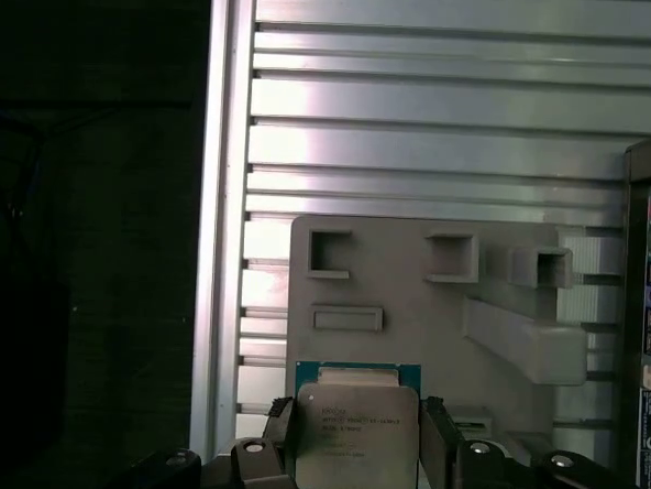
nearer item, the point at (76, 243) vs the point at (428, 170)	The point at (428, 170)
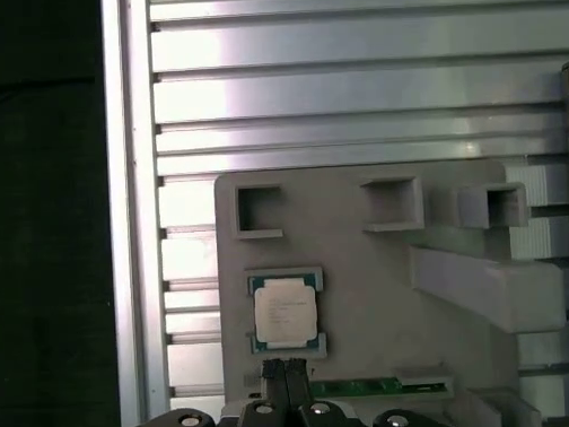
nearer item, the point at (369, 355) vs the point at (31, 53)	The point at (369, 355)
